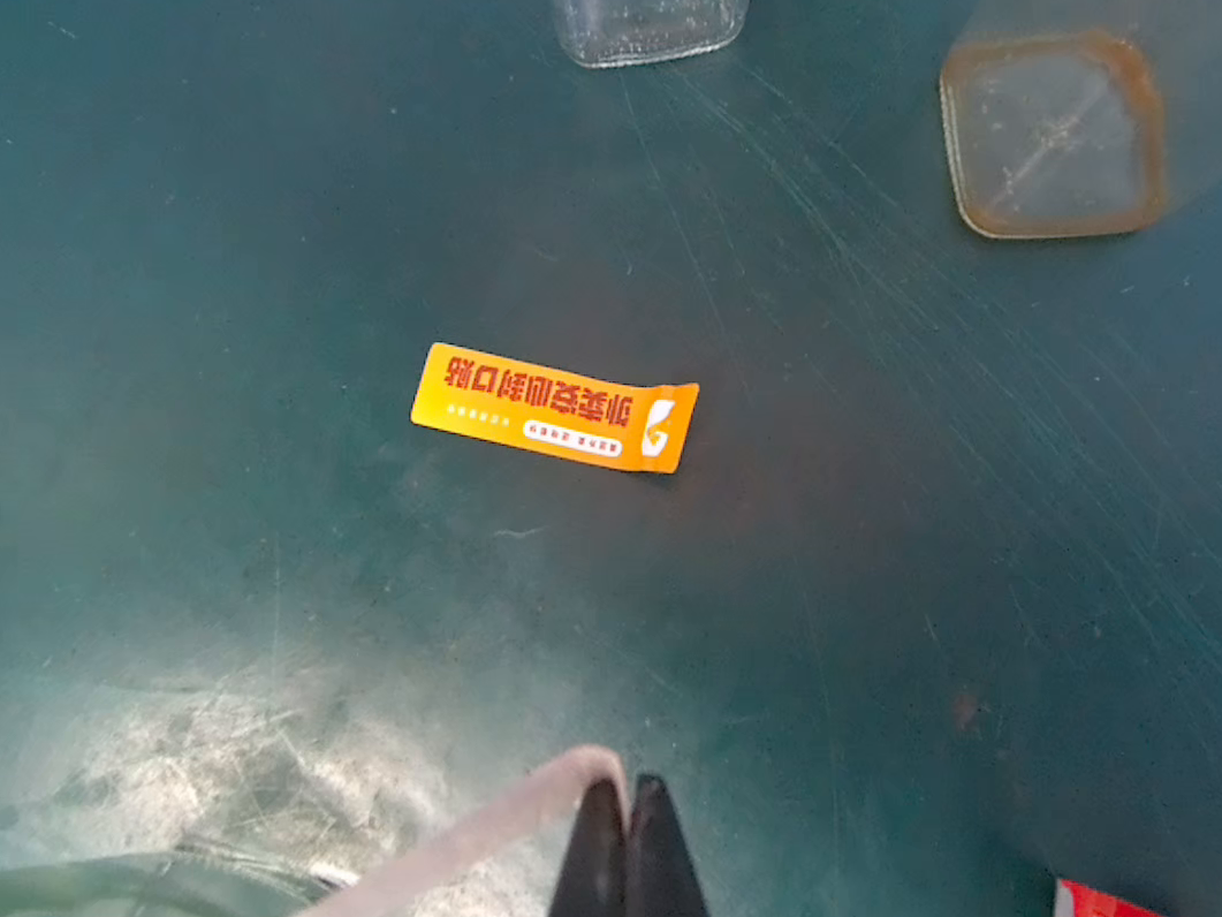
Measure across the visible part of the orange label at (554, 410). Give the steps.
Physical span ≈ 7.2 cm
Edges: (419, 388), (686, 432)
Span in pixels = sqrt((686 - 419)^2 + (432 - 388)^2) = 271 px
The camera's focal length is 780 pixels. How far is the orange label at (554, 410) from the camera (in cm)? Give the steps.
Depth = focal length * physical span / span in pixels = 780 * 7.2 / 271 = 20.7 cm
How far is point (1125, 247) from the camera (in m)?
0.206
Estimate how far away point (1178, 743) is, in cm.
18.1
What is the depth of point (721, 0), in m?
0.207
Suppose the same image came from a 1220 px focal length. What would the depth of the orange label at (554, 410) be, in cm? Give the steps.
Depth = focal length * physical span / span in pixels = 1220 * 7.2 / 271 = 32.4 cm
